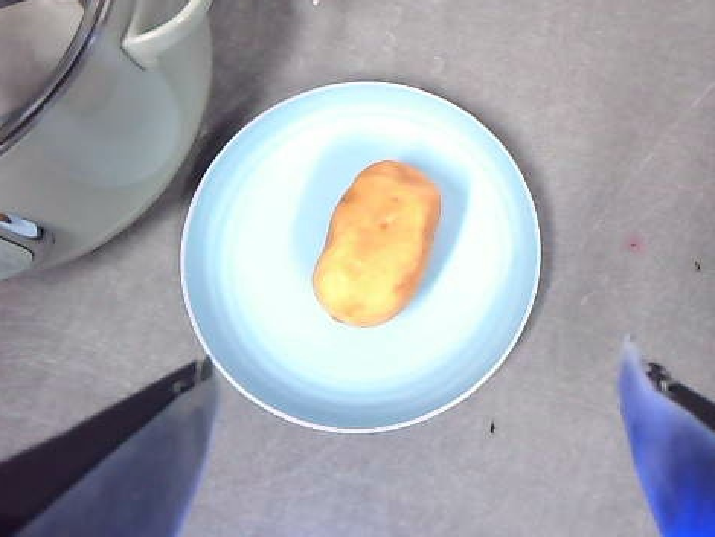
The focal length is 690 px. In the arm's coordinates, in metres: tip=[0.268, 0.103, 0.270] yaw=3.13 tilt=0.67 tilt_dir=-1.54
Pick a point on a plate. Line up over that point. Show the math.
Plate: at (259, 321)
Where the gripper would land: (434, 426)
Error right in the image ≈ -0.101 m
Error up in the image ≈ 0.057 m
Image right, in the arm's axes = (cos(yaw), sin(yaw)) = (cos(3.13), sin(3.13)) = (-1.000, 0.012)
Image up, in the arm's axes = (-sin(yaw), cos(yaw)) = (-0.012, -1.000)
Move = error right × image right + error up × image up = -0.101 × (-1.000, 0.012) + 0.057 × (-0.012, -1.000) = (0.100, -0.058) m
Target = tip + move = (0.268, 0.103) + (0.100, -0.058) = (0.368, 0.045) m
Length of the move = √(0.100² + (-0.058)²) = 0.116 m
Lined up before the move (within 0.02 m)? 0.116 ≥ 0.02, so no
